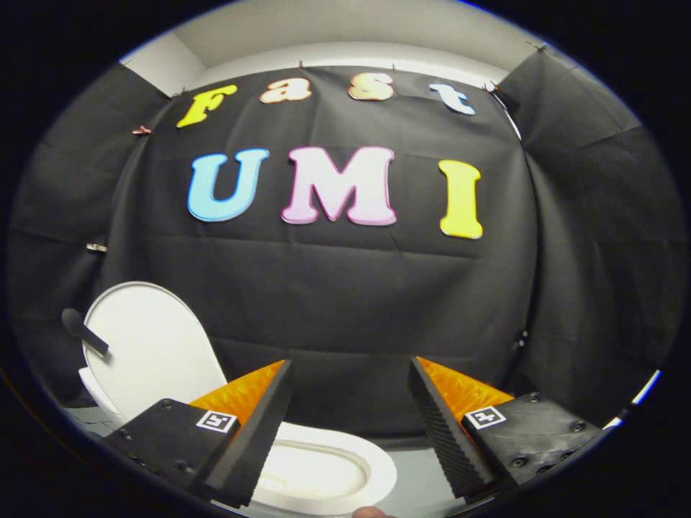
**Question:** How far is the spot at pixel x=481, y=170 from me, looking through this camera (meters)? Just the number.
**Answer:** 0.745

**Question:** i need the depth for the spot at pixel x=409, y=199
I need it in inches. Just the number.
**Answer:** 29.1

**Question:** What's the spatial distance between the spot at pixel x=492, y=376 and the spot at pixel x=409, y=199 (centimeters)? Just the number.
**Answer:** 81.8

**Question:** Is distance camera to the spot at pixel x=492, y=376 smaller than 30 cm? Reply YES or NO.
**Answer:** NO.

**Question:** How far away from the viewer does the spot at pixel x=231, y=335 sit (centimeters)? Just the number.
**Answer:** 73.4

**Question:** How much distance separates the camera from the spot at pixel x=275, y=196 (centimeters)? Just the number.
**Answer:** 77.3

